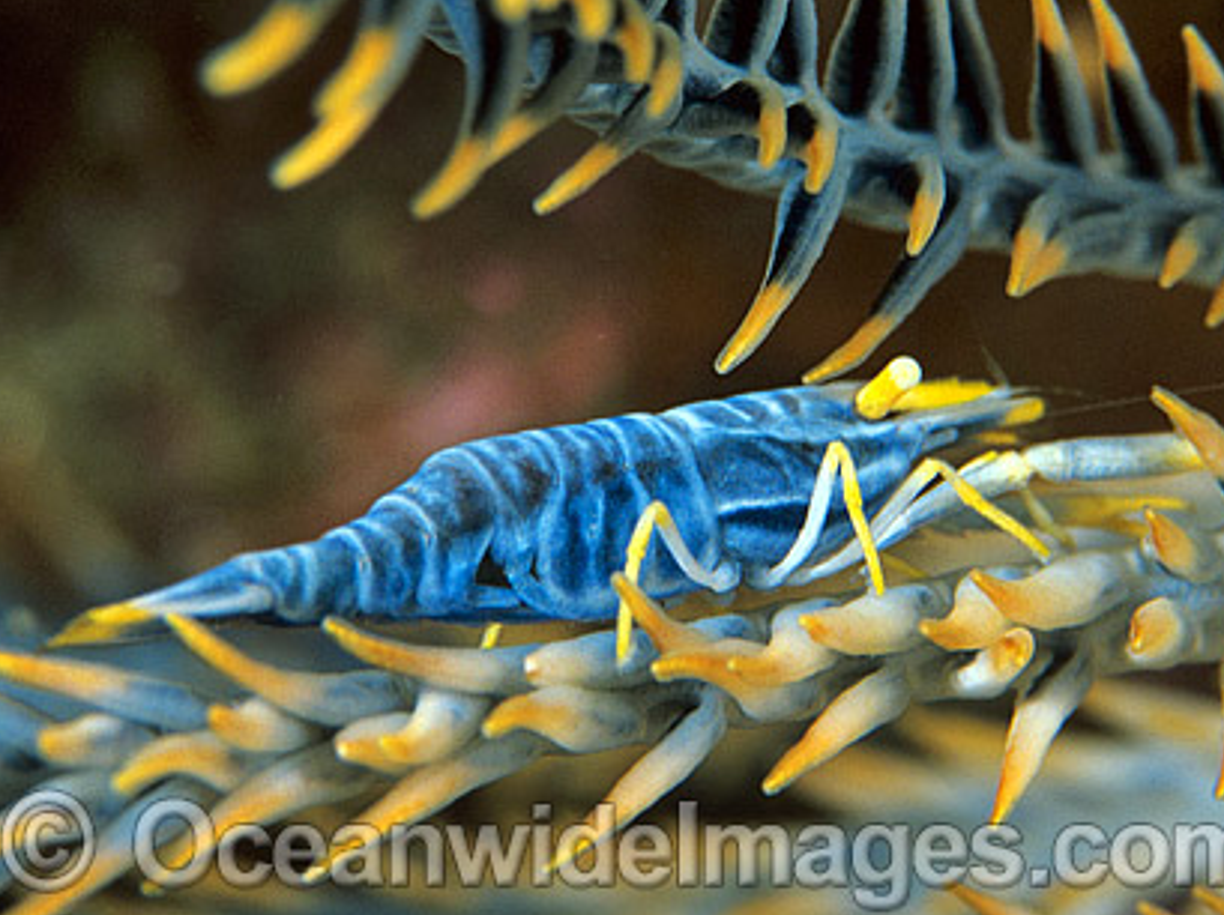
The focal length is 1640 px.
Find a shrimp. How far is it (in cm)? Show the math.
Pixel: (603, 512)
Opposite edges: (64, 638), (1033, 414)
Size in the image = √((1033 - 64)² + (638 - 414)²) = 995 px
Actual size ≈ 1.9 cm
Depth = focal length × actual size / size in the image = 1640 × 1.9 / 995 = 3.1 cm
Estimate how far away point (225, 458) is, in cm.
3.7
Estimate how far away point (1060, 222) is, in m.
0.031
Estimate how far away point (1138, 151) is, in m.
0.032
